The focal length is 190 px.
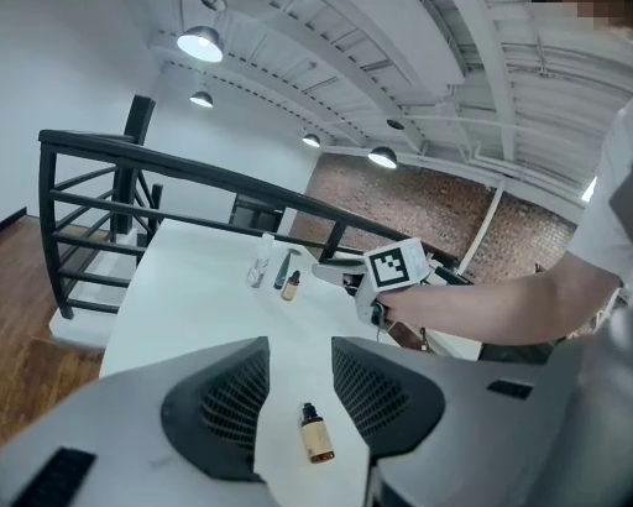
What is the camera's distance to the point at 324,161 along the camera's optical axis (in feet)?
20.05

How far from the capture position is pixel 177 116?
3386 mm

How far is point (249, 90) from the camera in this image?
3.99 metres

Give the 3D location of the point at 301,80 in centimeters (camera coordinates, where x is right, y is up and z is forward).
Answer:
(-25.3, 350.1, 292.0)

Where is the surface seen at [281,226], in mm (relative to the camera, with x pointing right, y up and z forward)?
(-1260, 956, 6566)

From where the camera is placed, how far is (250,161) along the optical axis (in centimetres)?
501.6

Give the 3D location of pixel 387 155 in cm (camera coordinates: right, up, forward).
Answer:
(116.5, 156.4, 270.4)

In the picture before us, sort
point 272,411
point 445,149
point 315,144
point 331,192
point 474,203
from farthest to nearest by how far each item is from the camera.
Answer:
1. point 331,192
2. point 315,144
3. point 445,149
4. point 474,203
5. point 272,411

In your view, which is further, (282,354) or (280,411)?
(282,354)

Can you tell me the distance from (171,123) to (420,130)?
602.1 centimetres

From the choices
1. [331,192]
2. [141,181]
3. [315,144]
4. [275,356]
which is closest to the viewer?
[275,356]

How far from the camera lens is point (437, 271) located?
53.25 inches

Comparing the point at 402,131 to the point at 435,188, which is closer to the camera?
the point at 402,131

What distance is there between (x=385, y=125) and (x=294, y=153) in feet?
10.05

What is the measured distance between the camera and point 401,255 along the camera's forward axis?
0.859 feet

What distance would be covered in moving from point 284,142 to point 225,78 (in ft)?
8.45

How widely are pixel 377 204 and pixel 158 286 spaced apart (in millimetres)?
4764

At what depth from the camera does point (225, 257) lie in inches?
20.20

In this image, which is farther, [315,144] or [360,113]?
[315,144]

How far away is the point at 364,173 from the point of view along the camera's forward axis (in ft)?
16.00

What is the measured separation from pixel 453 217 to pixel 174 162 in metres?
4.20

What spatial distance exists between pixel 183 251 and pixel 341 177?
5.66 metres

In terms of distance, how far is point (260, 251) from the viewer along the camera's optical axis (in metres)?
0.41
